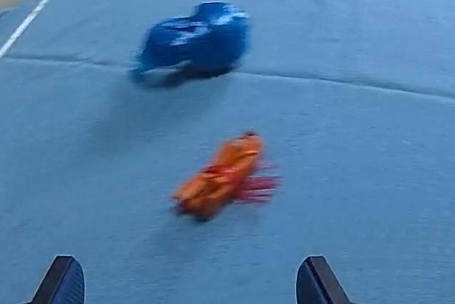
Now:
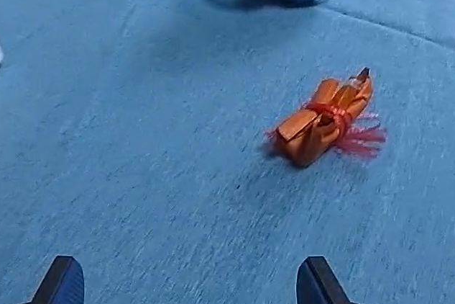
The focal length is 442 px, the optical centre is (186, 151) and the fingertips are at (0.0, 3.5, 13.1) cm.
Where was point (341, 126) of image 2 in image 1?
[232, 182]
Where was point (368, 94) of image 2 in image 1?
[255, 149]
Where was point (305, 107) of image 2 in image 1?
[205, 171]
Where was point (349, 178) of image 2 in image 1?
[245, 224]
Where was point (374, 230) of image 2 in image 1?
[266, 266]
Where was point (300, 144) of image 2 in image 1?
[201, 202]
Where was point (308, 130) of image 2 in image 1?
[207, 190]
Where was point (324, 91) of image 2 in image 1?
[223, 153]
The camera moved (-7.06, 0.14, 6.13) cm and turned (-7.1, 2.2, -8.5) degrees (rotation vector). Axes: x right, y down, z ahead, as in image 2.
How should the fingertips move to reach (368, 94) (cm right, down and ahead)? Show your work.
Match in image 1: (255, 149)
Lens distortion: too large to triangulate
Depth by eye ≈ 25.2 cm
Right of the camera ≈ 11.1 cm
Down from the camera ≈ -3.5 cm
From the fingertips = (right, down, depth) − fingertips = (11.1, -3.5, 25.2) − (0.0, 3.5, 13.1) = (11.1, -7.0, 12.1) cm
If I closed now, would that point be between the fingertips? no
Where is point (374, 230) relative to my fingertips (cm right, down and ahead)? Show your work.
Match in image 1: (266, 266)
Lens distortion: too large to triangulate
Depth by eye ≈ 22.0 cm
Right of the camera ≈ 10.1 cm
Down from the camera ≈ 4.2 cm
From the fingertips = (right, down, depth) − fingertips = (10.1, 4.2, 22.0) − (0.0, 3.5, 13.1) = (10.1, 0.7, 8.9) cm
If I closed now, would that point be between the fingertips? no
